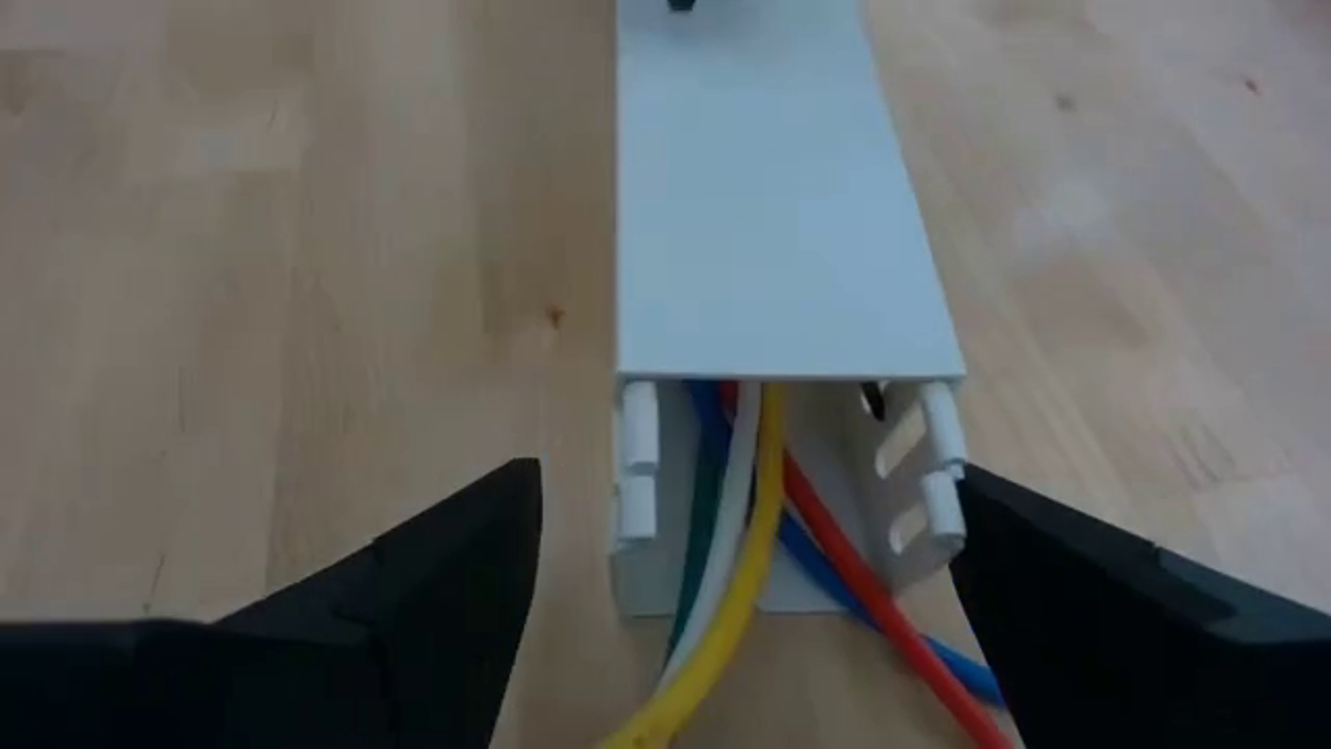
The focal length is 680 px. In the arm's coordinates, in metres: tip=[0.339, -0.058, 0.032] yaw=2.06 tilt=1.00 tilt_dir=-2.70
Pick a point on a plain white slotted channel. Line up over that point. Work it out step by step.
Plain white slotted channel: pixel (780, 209)
Spot straight below the gripper: (726, 530)
Offset right in the image ≈ 0.005 m
Offset up in the image ≈ 0.040 m
Image right, in the arm's axes = (cos(yaw), sin(yaw)) = (cos(2.06), sin(2.06)) = (-0.470, 0.883)
Image up, in the arm's axes = (-sin(yaw), cos(yaw)) = (-0.883, -0.470)
Move = offset right × image right + offset up × image up = 0.005 × (-0.470, 0.883) + 0.040 × (-0.883, -0.470) = (-0.038, -0.014) m
Goal = tip + move = (0.339, -0.058) + (-0.038, -0.014) = (0.301, -0.072) m
Length of the move = √((-0.038)² + (-0.014)²) = 0.040 m
Lined up to begin with (within 0.02 m)? 0.040 ≥ 0.02, so no
